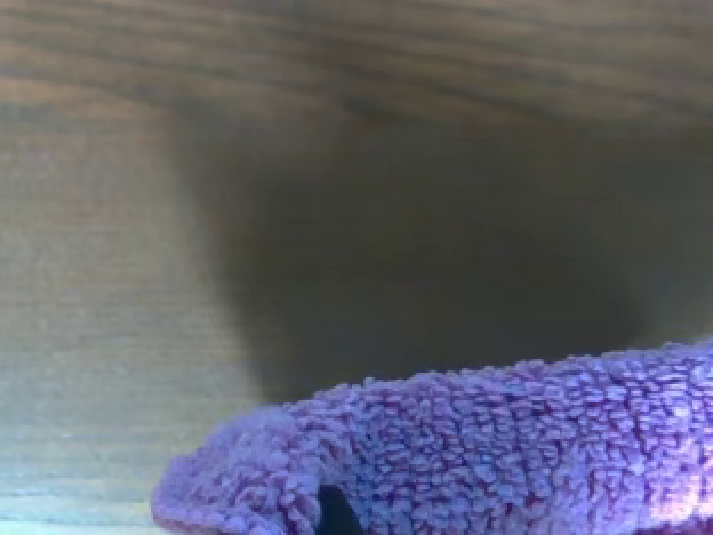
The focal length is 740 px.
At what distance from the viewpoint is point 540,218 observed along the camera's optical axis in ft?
1.220

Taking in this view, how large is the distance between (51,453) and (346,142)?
0.618 ft

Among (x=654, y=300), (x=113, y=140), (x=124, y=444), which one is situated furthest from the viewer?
(x=654, y=300)

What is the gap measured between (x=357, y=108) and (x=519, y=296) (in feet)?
0.386

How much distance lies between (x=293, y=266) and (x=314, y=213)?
0.087 ft

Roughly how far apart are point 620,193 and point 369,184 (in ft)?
0.434

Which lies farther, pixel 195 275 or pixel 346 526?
pixel 195 275

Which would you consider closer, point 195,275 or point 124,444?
point 124,444

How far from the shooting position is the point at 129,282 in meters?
0.311

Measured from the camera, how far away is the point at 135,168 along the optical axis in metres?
0.320

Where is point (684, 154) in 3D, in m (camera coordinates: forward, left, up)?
(0.403, -0.169, 0.059)

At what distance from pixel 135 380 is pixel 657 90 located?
0.304m

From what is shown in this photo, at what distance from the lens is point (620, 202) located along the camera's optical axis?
1.269ft

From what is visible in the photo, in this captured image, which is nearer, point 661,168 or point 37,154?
point 37,154

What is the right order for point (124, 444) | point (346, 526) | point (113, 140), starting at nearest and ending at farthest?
point (346, 526) < point (124, 444) < point (113, 140)

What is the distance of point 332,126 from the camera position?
1.147 ft

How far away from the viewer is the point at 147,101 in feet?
1.071

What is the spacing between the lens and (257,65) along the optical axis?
34.4 cm

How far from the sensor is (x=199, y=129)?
1.087 ft

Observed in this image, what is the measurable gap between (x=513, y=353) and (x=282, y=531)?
29.0cm

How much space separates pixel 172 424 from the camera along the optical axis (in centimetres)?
30.6

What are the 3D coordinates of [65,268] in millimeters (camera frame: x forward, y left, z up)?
(304, 124, 0)

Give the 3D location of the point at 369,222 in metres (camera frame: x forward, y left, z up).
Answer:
(0.346, -0.005, 0.021)
